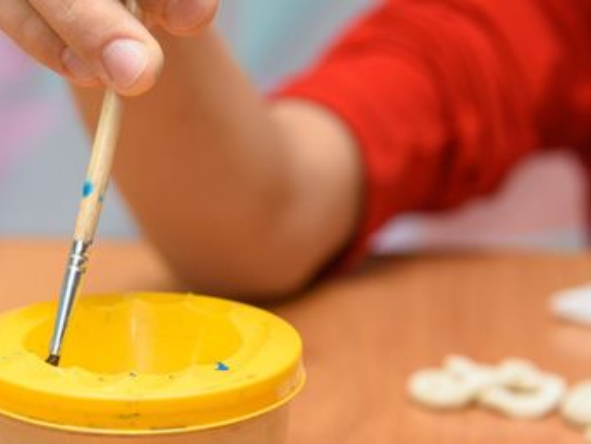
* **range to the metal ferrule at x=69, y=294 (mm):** 421
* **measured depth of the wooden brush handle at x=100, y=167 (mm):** 428
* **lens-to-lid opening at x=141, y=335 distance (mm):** 440
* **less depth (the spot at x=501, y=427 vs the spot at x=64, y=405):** spot at x=64, y=405
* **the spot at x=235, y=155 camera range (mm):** 631
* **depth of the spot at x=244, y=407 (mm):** 384
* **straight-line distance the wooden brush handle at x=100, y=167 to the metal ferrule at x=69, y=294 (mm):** 31
